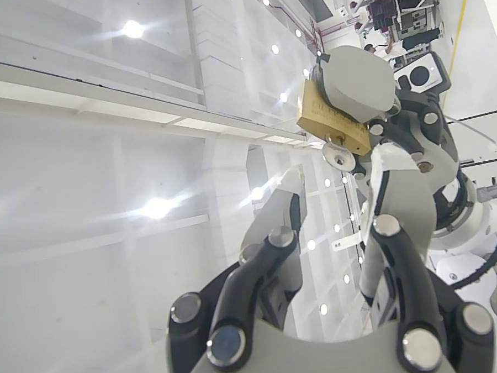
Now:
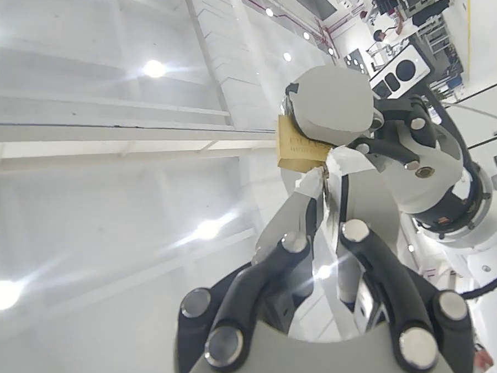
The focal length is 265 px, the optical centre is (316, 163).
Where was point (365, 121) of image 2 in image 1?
[386, 103]
